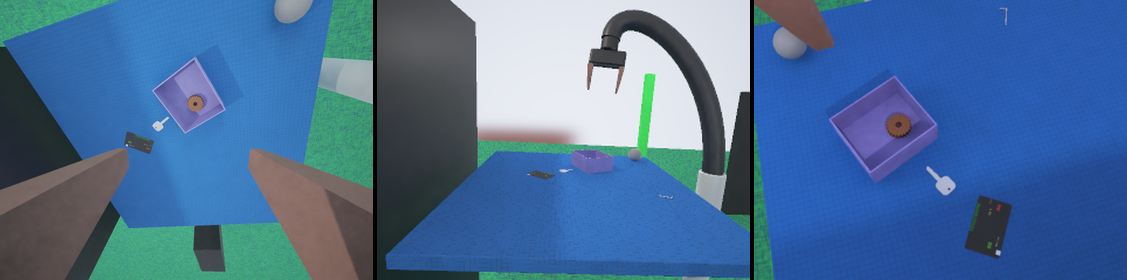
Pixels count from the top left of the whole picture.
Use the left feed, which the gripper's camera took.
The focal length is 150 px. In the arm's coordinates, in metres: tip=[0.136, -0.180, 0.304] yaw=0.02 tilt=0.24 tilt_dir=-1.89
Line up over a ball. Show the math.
Ball: at (291, 9)
Spot straight below the gripper: (198, 85)
Offset right in the picture ≈ 0.150 m
Offset up in the picture ≈ 0.133 m
Picture right, in the arm's axes = (cos(yaw), sin(yaw)) = (cos(0.02), sin(0.02)) = (1.000, 0.020)
Picture up, in the arm's axes = (-sin(yaw), cos(yaw)) = (-0.020, 1.000)
Move = offset right * picture right + offset up * picture up = 0.150 * (1.000, 0.020) + 0.133 * (-0.020, 1.000) = (0.147, 0.136) m
New position = tip + move = (0.136, -0.180) + (0.147, 0.136) = (0.283, -0.044) m
Distance to move = sqrt(0.147^2 + 0.136^2) = 0.200 m
Lined up to begin with (within 0.02 m)? 0.200 >= 0.02, so no
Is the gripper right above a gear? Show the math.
Gear: at (194, 100)
Spot straight below the gripper: (198, 85)
Offset right in the picture ≈ -0.010 m
Offset up in the picture ≈ -0.032 m
Picture right, in the arm's axes = (cos(yaw), sin(yaw)) = (cos(0.02), sin(0.02)) = (1.000, 0.020)
Picture up, in the arm's axes = (-sin(yaw), cos(yaw)) = (-0.020, 1.000)
Move = offset right * picture right + offset up * picture up = -0.010 * (1.000, 0.020) + (-0.032) * (-0.020, 1.000) = (-0.009, -0.032) m
New position = tip + move = (0.136, -0.180) + (-0.009, -0.032) = (0.127, -0.212) m
Distance to move = sqrt((-0.009)^2 + (-0.032)^2) = 0.033 m
Lined up (within 0.02 m)? 0.033 >= 0.02, so no
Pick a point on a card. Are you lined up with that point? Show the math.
Card: at (138, 142)
Spot straight below the gripper: (198, 85)
Offset right in the picture ≈ -0.180 m
Offset up in the picture ≈ -0.174 m
Picture right, in the arm's axes = (cos(yaw), sin(yaw)) = (cos(0.02), sin(0.02)) = (1.000, 0.020)
Picture up, in the arm's axes = (-sin(yaw), cos(yaw)) = (-0.020, 1.000)
Move = offset right * picture right + offset up * picture up = -0.180 * (1.000, 0.020) + (-0.174) * (-0.020, 1.000) = (-0.177, -0.178) m
New position = tip + move = (0.136, -0.180) + (-0.177, -0.178) = (-0.041, -0.358) m
Distance to move = sqrt((-0.177)^2 + (-0.178)^2) = 0.251 m
Lined up (within 0.02 m)? 0.251 >= 0.02, so no
